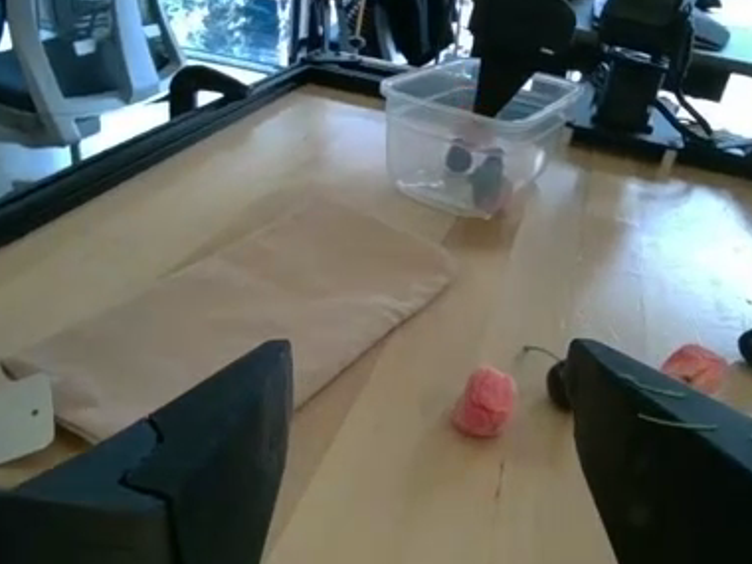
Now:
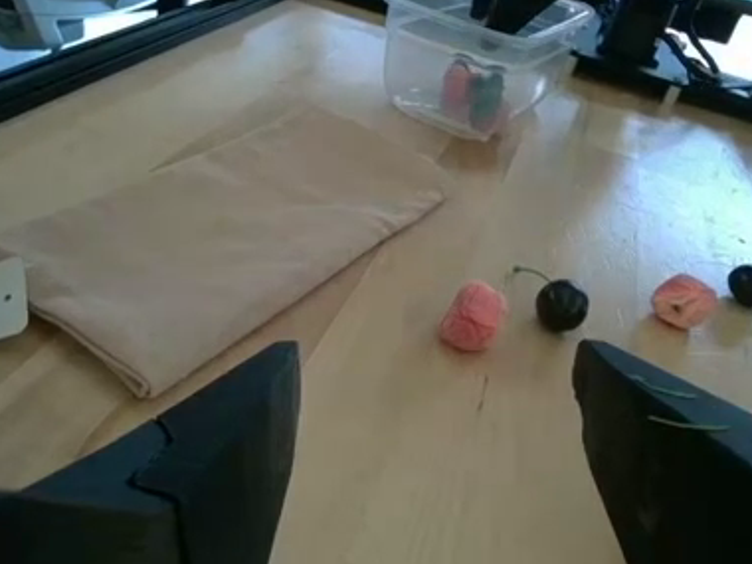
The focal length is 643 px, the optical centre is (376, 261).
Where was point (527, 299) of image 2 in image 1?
[537, 379]
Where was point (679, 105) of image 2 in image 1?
[677, 168]
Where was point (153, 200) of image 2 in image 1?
[170, 305]
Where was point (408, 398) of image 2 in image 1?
[425, 490]
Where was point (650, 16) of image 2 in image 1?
[639, 85]
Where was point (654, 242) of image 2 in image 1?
[661, 310]
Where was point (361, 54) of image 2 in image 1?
[364, 140]
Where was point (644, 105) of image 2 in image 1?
[642, 170]
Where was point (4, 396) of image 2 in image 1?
hidden
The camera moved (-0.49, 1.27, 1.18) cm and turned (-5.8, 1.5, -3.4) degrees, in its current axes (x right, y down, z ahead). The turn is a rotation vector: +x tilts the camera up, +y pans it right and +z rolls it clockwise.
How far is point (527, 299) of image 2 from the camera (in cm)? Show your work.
In image 1: (537, 379)
Lens distortion: small
Without the rotation = (537, 379) rotated by (5.8, -1.5, 3.4) degrees = (512, 321)
Parallax in y = 321 − 299 = 22 px
Pixels from centre = 321 − 261 = 60 px
Depth = (focal length × move down − pixels from centre × move ahead) ÷ parallax = (643 × 1.27 − 60 × 1.18) ÷ 22 = (816.61 − 70.8) ÷ 22 = 745.81 ÷ 22 = 33.9 cm
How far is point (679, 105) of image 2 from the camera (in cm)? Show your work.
In image 1: (677, 168)
Lens distortion: small
Without the rotation = (677, 168) rotated by (5.8, -1.5, 3.4) degrees = (669, 120)
Parallax in y = 120 − 105 = 15 px
Pixels from centre = 120 − 261 = -141 px
Depth = (focal length × move down − pixels from centre × move ahead) ÷ parallax = (643 × 1.27 − (-141) × 1.18) ÷ 15 = (816.61 − (-166.38)) ÷ 15 = 982.99 ÷ 15 = 65.5 cm
